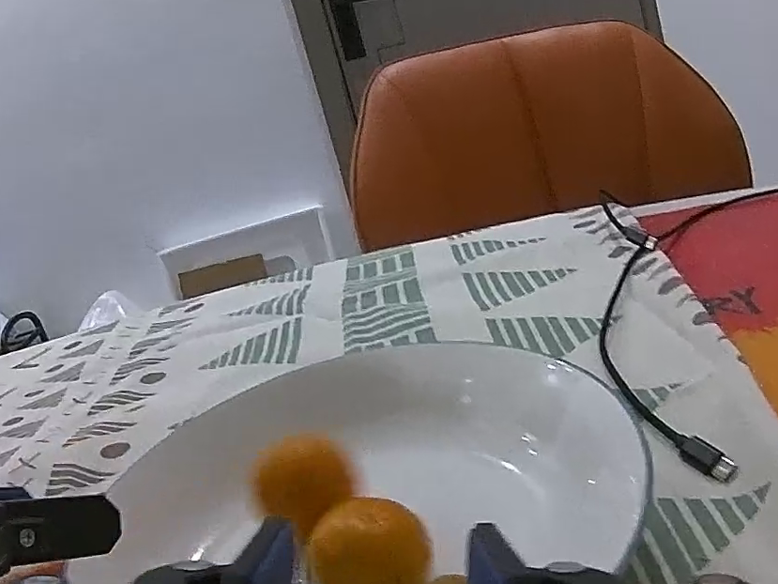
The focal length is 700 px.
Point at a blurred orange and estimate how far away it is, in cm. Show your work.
Location: (303, 479)
Opposite edges: (261, 515), (339, 446)
Size in the image = √((339 − 261)² + (515 − 446)²) = 104 px
Actual size ≈ 3.9 cm
Depth = focal length × actual size ÷ size in the image = 700 × 3.9 ÷ 104 = 26.2 cm
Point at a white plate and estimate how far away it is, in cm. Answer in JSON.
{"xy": [526, 406], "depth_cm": 26.7}
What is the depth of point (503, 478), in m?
0.260
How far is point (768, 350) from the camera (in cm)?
31.0
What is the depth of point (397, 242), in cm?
74.9
